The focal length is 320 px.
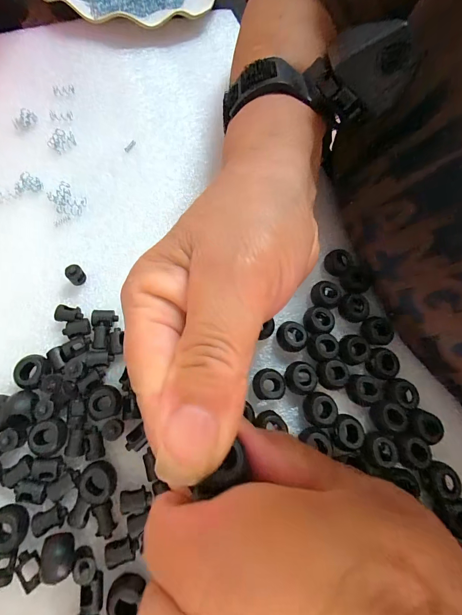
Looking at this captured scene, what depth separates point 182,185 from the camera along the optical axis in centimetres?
22.3

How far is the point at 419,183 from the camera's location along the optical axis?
0.174m

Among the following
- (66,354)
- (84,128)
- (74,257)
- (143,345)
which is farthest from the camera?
(84,128)

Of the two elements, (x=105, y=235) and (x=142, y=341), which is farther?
(x=105, y=235)

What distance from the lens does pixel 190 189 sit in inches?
8.79

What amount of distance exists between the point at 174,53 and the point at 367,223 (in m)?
0.223

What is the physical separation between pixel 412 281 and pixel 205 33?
0.924 feet

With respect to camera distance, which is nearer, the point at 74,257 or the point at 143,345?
the point at 143,345

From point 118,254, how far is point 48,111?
0.129m

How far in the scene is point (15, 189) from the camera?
0.195 meters

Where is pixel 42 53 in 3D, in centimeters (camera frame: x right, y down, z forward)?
(-15.6, -21.0, 22.6)

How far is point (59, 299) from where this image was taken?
0.617ft

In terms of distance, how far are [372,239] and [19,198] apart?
23.3 cm

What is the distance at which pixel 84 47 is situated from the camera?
236mm

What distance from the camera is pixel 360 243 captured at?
0.703 feet

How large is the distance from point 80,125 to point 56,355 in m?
0.170

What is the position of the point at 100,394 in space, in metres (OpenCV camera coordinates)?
(-0.069, 0.044, 0.167)

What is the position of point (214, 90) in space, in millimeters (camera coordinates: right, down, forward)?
(-15, -187, 252)

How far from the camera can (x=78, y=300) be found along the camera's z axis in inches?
7.45

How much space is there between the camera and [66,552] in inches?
6.01

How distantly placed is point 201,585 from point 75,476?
119 mm

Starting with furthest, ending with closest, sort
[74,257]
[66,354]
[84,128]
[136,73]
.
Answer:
[136,73], [84,128], [74,257], [66,354]

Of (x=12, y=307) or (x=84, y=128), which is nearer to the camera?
(x=12, y=307)
